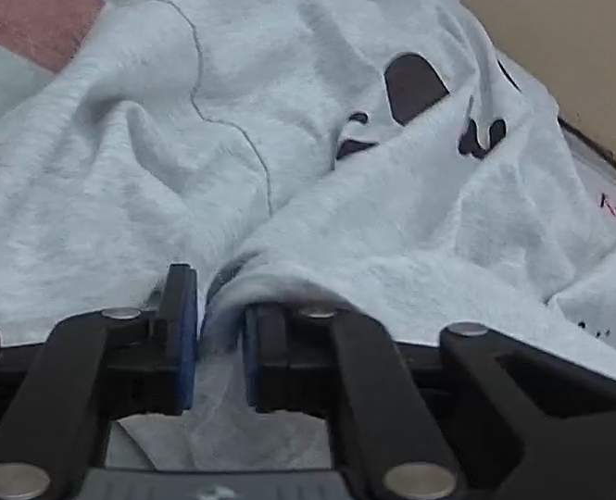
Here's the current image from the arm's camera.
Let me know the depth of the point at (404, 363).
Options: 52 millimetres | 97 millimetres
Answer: 97 millimetres
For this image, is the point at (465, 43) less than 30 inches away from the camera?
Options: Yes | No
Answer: Yes
